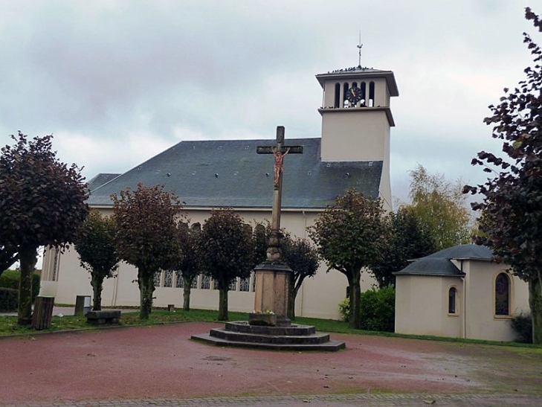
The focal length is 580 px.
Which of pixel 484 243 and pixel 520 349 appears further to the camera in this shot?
pixel 520 349

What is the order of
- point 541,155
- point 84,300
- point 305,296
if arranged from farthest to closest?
point 305,296 > point 84,300 > point 541,155

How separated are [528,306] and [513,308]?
0.68 metres

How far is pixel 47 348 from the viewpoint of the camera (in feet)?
41.9

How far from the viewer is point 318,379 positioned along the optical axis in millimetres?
10196

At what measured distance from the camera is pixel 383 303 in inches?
1145

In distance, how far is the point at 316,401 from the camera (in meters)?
8.32

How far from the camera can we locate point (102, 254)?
87.4 ft

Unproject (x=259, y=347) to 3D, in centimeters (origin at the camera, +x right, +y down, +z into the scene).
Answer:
(-30, 365, 1466)

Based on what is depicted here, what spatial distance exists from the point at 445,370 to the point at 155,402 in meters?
7.09

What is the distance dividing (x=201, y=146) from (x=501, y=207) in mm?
36942

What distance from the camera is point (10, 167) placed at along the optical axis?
16.3 m

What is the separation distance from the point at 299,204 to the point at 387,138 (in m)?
8.41

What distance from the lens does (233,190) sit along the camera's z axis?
37998 millimetres

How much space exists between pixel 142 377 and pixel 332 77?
31779 mm

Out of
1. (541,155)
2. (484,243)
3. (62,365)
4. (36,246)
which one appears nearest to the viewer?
(541,155)

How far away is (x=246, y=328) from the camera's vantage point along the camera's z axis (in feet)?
51.4

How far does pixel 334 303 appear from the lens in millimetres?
34753

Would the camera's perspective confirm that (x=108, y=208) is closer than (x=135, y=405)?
No

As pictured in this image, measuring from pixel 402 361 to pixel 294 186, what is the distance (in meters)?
24.2

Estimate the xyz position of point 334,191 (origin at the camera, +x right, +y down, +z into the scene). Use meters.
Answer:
(3.97, -0.74, 35.75)

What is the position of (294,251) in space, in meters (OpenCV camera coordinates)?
(1.24, 2.47, 29.95)

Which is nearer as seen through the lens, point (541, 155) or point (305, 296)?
point (541, 155)
